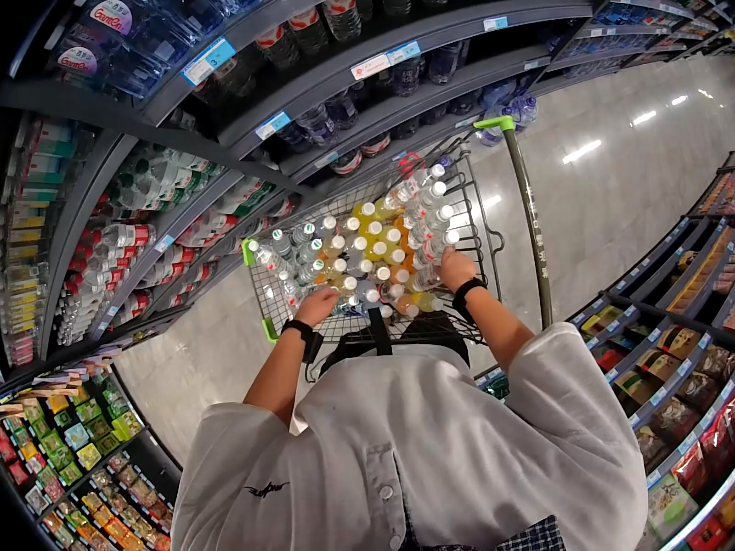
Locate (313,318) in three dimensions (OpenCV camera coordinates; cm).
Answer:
(-11.3, 8.9, 57.6)

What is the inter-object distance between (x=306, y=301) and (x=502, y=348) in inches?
16.13

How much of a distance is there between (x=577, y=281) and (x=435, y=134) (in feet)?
4.167

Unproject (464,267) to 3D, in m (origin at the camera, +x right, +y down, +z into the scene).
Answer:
(0.213, -0.017, 0.597)

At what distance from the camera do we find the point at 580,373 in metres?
0.255

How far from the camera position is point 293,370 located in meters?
0.475

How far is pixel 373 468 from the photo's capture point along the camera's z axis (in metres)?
0.199

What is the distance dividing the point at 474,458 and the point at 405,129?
138.9 cm

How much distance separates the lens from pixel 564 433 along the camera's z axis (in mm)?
184

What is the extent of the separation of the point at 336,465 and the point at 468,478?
11.2 cm

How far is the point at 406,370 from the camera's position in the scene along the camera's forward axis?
1.313 ft

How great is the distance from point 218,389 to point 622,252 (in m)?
3.240

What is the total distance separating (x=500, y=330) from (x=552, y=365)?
12.7 centimetres

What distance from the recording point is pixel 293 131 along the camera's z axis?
751mm

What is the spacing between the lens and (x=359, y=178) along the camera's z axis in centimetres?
137.7

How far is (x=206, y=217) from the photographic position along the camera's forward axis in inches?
36.45

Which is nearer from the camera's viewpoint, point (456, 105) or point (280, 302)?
point (280, 302)

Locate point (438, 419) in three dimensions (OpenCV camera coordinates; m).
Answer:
(0.071, 0.149, 0.260)

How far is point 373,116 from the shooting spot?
868mm
